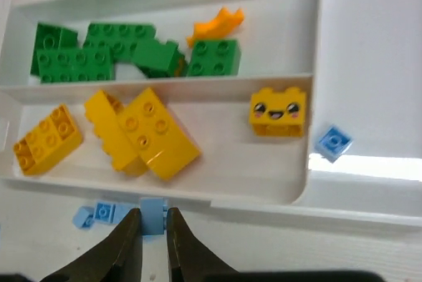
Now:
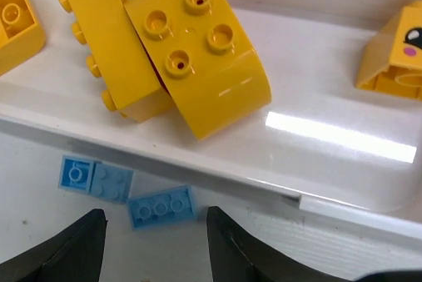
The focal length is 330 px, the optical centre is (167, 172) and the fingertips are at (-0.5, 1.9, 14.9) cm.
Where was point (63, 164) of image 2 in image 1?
[96, 207]
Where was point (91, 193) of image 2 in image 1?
[113, 222]
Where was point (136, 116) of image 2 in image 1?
[133, 173]
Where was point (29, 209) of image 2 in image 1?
[80, 240]
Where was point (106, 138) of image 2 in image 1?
[118, 188]
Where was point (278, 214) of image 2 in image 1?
[227, 220]
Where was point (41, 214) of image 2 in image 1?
[86, 241]
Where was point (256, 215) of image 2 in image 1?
[213, 223]
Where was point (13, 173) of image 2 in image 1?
[70, 218]
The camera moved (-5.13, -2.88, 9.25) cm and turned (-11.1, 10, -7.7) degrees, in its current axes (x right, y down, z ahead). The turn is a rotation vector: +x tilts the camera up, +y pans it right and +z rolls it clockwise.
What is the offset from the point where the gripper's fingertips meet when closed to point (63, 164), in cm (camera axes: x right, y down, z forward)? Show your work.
Same point in image 1: (96, 207)
Lens distortion: small
Without the rotation = (96, 207) rotated by (11.1, -10, 7.7) degrees = (33, 129)
Shift in y = 129 - 164 = -35 px
Pixels from centre = 129 - 172 = -43 px
Depth = (focal length × move down - pixels from centre × move ahead) / shift = (330 × (-2.88) - (-43) × 9.25) / (-35) = (-950.4 - (-397.75)) / (-35) = -552.65 / (-35) = 15.8 cm
Right of the camera = (x - centre x) × depth / focal length = (63 - 167) × 15.8 / 330 = -5.0 cm
Down from the camera = (y - centre y) × depth / focal length = (164 - 172) × 15.8 / 330 = -0.4 cm
Offset = (right, down, depth) - fingertips = (-5.0, -0.4, 15.8) - (-0.5, 1.9, 14.9) = (-4.5, -2.3, 0.9) cm
Between the fingers? no
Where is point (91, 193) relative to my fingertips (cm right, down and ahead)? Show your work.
Same point in image 1: (113, 222)
Lens distortion: small
Without the rotation = (113, 222) rotated by (11.1, -10, 7.7) degrees = (50, 147)
Shift in y = 147 - 193 = -46 px
Pixels from centre = 147 - 172 = -25 px
Depth = (focal length × move down - pixels from centre × move ahead) / shift = (330 × (-2.88) - (-25) × 9.25) / (-46) = (-950.4 - (-231.25)) / (-46) = -719.15 / (-46) = 15.6 cm
Right of the camera = (x - centre x) × depth / focal length = (91 - 167) × 15.6 / 330 = -3.6 cm
Down from the camera = (y - centre y) × depth / focal length = (193 - 172) × 15.6 / 330 = 1.0 cm
Offset = (right, down, depth) - fingertips = (-3.6, 1.0, 15.6) - (-0.5, 1.9, 14.9) = (-3.1, -0.9, 0.7) cm
Between the fingers? maybe
